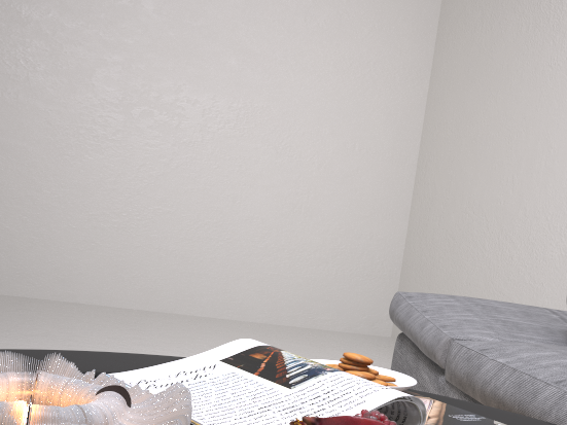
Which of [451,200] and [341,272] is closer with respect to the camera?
[451,200]

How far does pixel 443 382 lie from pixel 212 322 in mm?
3426

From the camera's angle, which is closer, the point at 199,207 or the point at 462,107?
the point at 462,107

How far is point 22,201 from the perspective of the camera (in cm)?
536

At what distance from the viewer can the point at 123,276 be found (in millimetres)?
5474

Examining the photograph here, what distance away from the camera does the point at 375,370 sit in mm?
1172

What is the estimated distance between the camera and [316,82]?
5674mm

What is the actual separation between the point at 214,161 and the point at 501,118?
5.90 ft

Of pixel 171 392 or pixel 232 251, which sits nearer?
pixel 171 392

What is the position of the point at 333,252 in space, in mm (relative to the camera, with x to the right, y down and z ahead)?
(316, 251, 5724)

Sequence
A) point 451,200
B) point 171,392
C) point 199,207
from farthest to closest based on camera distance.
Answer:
point 199,207
point 451,200
point 171,392

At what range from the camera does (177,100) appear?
5512 mm

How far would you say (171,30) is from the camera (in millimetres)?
5492

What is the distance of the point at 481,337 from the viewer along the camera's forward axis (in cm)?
205

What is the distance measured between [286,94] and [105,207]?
49.6 inches

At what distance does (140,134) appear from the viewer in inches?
216

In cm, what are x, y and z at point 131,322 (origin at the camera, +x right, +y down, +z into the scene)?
(-78, 57, 490)

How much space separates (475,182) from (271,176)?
1.36m

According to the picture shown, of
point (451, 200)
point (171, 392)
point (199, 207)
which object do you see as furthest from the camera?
point (199, 207)

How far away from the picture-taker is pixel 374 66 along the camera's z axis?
5.75 metres

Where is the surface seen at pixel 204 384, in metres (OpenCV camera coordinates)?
(-0.08, 0.18, 0.99)

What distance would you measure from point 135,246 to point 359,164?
56.9 inches

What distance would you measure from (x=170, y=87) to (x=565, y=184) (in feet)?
8.41
